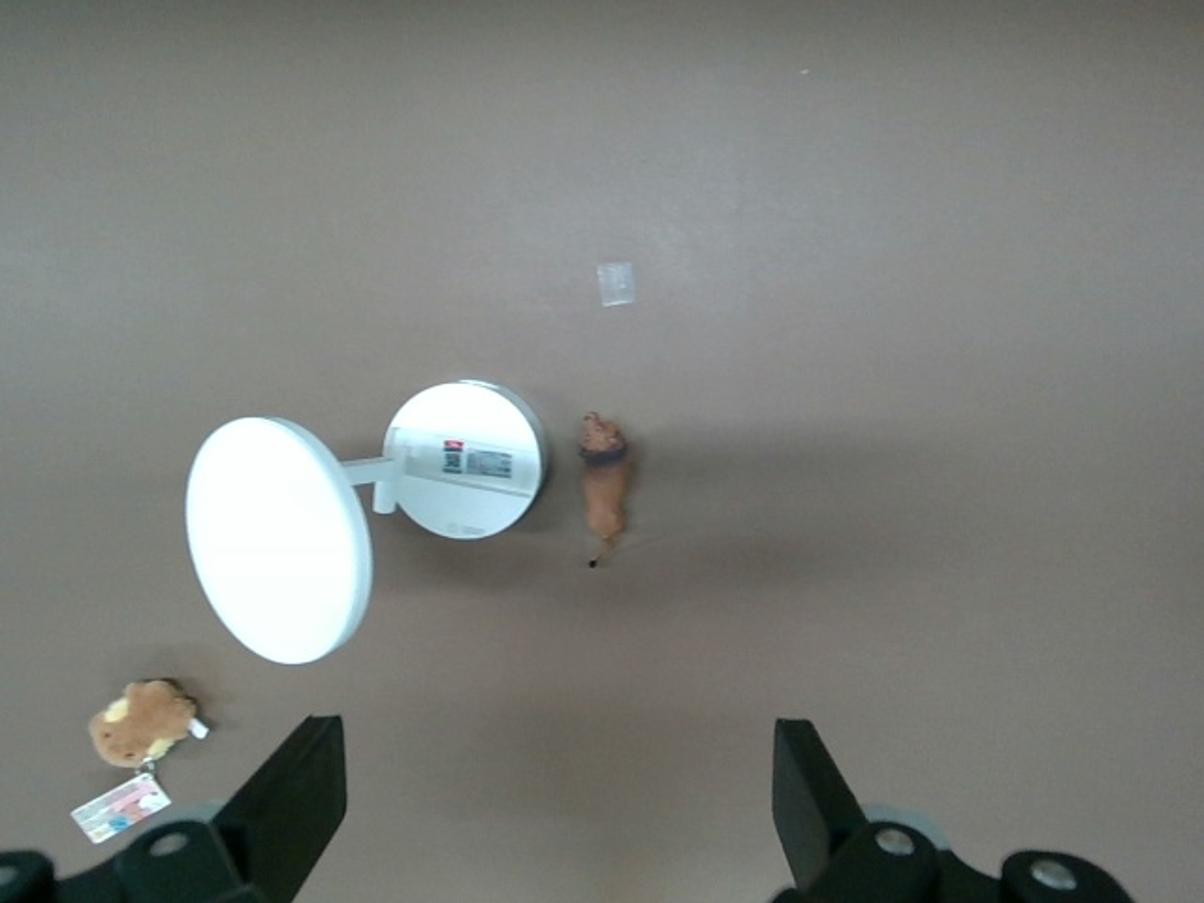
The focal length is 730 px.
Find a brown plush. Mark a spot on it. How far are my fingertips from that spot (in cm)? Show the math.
Where the fingertips would meet: pixel (562, 735), depth: about 16.4 cm
Brown plush: pixel (140, 725), depth: about 61.0 cm
Ahead = object depth - fingertip depth = 61.0 - 16.4 = 44.6 cm
Right of the fingertips: about -38.5 cm
Down from the fingertips: about 16.2 cm
Total distance = sqrt(ahead^2 + right^2 + down^2) = sqrt(44.6^2 + (-38.5)^2 + 16.2^2) = 61.1 cm
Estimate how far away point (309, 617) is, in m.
0.338
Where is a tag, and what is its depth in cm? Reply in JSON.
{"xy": [140, 798], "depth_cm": 65.2}
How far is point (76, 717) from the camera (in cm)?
64.7
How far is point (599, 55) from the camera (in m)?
0.510
